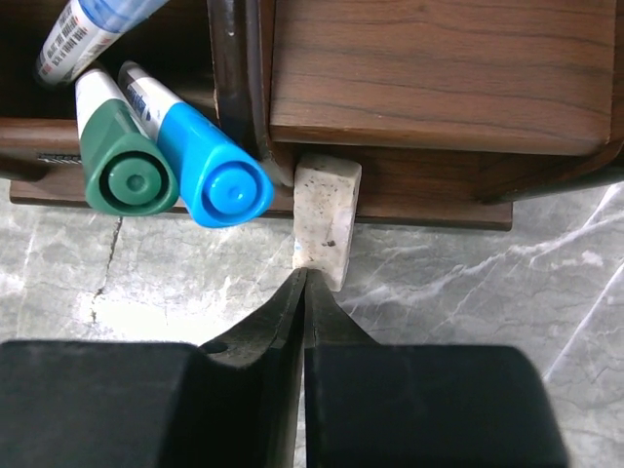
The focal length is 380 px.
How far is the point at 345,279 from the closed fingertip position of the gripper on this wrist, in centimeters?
2.1

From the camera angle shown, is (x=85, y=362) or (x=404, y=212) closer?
(x=85, y=362)

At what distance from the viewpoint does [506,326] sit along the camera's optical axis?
160 mm

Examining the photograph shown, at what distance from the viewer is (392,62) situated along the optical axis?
0.076 metres

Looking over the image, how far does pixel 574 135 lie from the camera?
2.94 inches

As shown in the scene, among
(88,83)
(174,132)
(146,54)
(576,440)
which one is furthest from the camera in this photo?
(576,440)

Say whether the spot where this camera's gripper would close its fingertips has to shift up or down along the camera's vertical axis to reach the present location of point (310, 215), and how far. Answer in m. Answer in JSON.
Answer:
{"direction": "up", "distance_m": 0.024}

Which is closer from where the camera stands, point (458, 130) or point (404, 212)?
point (458, 130)

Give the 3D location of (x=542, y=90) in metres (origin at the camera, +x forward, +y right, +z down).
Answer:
(0.075, 0.044, -0.028)

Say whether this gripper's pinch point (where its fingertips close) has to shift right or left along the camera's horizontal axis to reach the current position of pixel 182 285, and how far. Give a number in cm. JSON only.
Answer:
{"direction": "left", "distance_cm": 5.4}

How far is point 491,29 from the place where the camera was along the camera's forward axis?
75mm

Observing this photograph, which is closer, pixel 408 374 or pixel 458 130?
pixel 408 374

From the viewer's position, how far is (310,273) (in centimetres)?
14.0

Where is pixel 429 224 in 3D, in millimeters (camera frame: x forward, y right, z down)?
(147, 42, -3)

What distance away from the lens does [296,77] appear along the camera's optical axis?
0.076 metres

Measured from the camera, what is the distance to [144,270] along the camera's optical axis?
0.166 metres

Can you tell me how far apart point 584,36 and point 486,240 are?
0.320 feet

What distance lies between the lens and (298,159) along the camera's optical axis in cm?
12.3

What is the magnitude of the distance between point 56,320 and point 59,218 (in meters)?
0.045

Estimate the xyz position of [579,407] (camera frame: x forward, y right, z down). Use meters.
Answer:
(0.158, 0.108, 0.073)

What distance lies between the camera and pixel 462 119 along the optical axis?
7.5cm

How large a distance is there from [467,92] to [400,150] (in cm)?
6.8

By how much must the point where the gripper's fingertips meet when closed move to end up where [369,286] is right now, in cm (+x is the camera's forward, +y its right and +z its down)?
(1.3, 2.6, 0.4)

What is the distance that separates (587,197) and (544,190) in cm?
8.0

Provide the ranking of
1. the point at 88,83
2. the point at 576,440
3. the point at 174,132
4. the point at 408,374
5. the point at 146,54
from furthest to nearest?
the point at 576,440, the point at 146,54, the point at 88,83, the point at 174,132, the point at 408,374

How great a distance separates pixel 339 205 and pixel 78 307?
0.415 feet

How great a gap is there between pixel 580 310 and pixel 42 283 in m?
0.232
